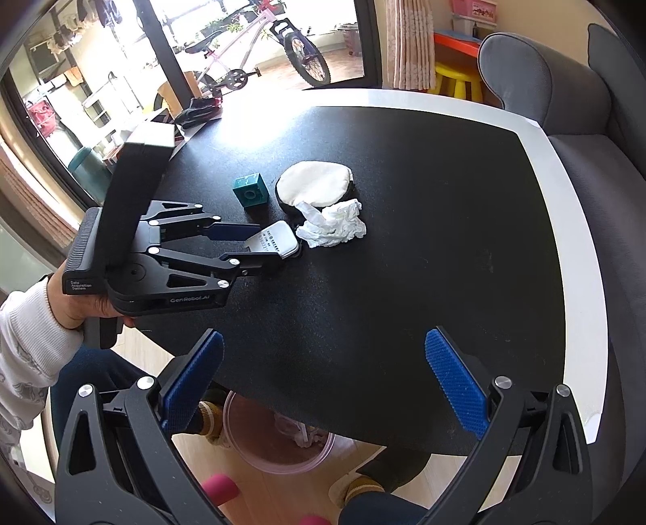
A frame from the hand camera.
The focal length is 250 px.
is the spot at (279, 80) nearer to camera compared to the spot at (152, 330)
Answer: no
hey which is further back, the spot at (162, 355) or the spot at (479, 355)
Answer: spot at (162, 355)
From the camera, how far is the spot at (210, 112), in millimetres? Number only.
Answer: 473
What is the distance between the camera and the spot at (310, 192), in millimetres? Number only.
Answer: 250
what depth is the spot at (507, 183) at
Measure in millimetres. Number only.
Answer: 230
